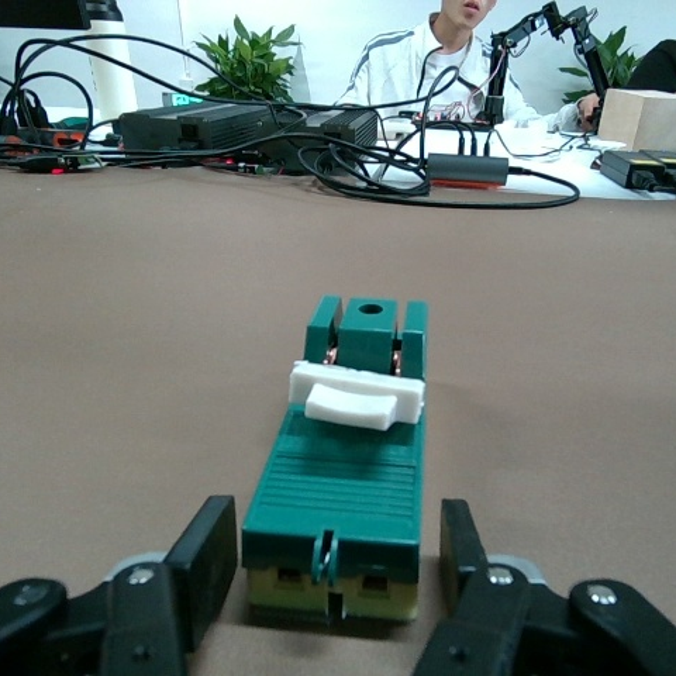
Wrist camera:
What depth does the camera see the white slider at (340, 395) at?
(A) 14.9 cm
(B) 24.4 cm
=> (A)
From end to end, how long is the white slider at (340, 395)?
(A) 2.6 cm
(B) 1.8 cm
(C) 3.8 cm
=> (C)
